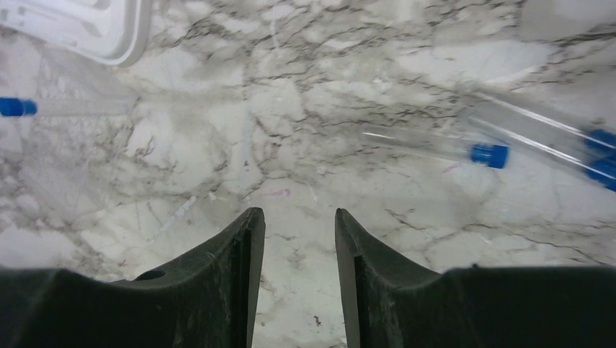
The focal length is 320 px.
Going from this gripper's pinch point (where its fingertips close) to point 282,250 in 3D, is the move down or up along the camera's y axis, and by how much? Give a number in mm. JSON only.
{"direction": "down", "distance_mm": 40}

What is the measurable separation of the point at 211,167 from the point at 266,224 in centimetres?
6.5

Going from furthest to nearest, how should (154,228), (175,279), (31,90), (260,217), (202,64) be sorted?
(31,90)
(154,228)
(202,64)
(260,217)
(175,279)

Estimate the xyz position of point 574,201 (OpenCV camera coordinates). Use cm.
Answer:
(14.3, 1.4, 16.8)

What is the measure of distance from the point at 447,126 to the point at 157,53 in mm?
227

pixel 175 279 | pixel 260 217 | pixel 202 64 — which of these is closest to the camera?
pixel 175 279

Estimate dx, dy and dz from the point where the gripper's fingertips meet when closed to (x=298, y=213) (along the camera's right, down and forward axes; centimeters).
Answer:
(-0.3, 0.9, 8.5)

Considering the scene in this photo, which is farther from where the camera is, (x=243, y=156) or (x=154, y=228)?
(x=154, y=228)

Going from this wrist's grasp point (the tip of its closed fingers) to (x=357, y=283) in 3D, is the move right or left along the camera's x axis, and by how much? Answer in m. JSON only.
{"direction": "right", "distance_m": 0.017}

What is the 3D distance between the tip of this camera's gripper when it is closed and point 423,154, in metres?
0.092

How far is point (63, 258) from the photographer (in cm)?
36.8

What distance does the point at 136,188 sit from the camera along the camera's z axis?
0.296 metres

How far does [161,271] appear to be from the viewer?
0.077m

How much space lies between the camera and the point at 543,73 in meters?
0.161

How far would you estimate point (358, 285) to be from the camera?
76 mm

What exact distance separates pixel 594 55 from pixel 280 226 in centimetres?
20.9

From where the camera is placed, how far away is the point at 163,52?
250 millimetres

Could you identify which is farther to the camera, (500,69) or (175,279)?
(500,69)

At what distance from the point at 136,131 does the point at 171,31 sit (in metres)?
0.094

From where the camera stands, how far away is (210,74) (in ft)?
0.782

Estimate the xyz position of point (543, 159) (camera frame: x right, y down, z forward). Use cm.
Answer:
(12.7, -0.9, 16.9)

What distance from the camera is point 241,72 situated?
0.228 metres

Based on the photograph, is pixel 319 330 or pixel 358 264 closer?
pixel 358 264

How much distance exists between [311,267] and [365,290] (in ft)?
0.591

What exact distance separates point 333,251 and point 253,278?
11.5 centimetres

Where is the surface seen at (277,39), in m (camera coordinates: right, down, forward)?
(-0.022, -0.092, 0.213)

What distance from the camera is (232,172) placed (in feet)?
0.817
